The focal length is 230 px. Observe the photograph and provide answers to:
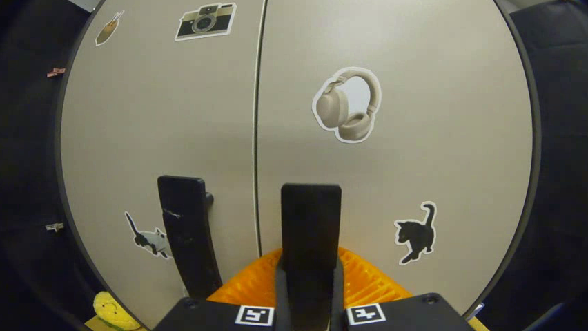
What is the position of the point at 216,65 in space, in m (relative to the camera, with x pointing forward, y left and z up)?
(0.156, 0.065, 0.090)

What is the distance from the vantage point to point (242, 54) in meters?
0.154

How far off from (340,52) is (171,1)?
20.5 centimetres

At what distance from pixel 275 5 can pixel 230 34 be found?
51mm

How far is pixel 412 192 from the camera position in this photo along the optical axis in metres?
0.157

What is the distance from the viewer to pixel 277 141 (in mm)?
159

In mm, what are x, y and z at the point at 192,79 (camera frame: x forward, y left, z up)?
(159, 87, 79)

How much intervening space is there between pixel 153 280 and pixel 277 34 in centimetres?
32.9

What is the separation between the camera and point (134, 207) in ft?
0.596

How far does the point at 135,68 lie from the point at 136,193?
0.141m

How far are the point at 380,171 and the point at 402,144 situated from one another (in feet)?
0.096

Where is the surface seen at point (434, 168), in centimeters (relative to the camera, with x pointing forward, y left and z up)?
(15.3, -11.3, -0.5)

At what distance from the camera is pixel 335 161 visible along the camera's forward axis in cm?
15.9

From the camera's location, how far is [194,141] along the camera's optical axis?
165 millimetres

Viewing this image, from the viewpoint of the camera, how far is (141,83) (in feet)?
0.536

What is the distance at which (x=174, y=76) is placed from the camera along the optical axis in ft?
0.526

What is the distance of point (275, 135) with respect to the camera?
159 mm

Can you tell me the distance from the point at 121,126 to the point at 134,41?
0.109 m
